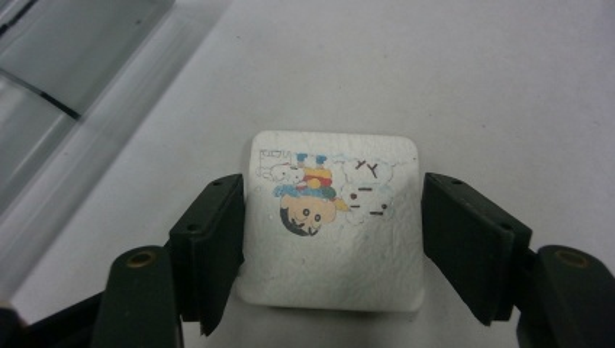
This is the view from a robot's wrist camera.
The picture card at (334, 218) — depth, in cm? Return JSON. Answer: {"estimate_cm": 9.0}
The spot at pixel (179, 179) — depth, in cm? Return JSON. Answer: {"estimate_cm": 11.5}
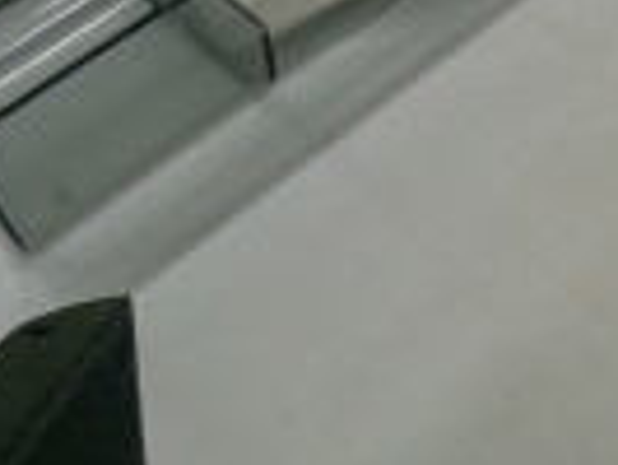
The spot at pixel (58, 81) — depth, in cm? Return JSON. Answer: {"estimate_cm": 17.2}
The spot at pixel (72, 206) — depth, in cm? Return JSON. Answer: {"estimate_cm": 20.4}
